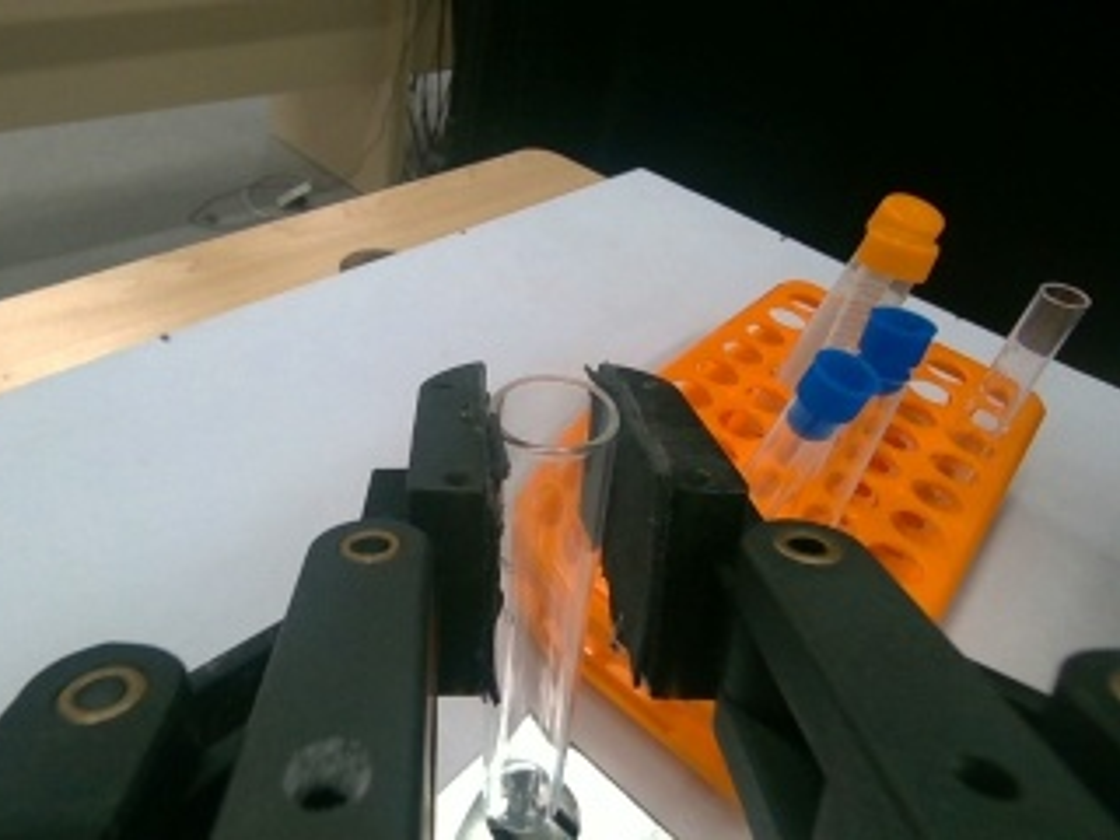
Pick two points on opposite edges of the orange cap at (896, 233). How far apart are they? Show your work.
Physical size: about 2.0 cm
Endpoints: (871, 224), (936, 249)
Size in pixels = sqrt((936 - 871)^2 + (249 - 224)^2) = 70 px
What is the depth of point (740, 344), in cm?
33.1
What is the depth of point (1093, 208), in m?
0.859
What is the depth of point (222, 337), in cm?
36.6
